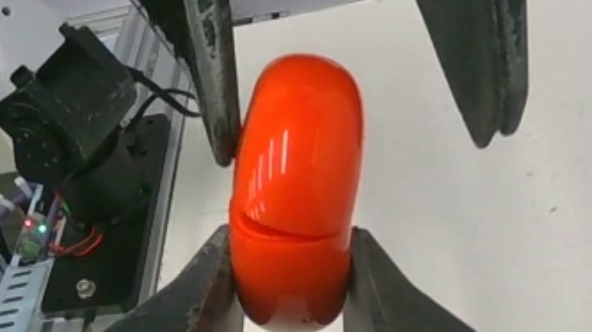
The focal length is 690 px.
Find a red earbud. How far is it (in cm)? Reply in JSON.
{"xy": [301, 144], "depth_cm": 10.6}
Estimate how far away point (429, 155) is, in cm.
51.1
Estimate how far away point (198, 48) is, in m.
0.123
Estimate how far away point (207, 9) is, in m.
0.122
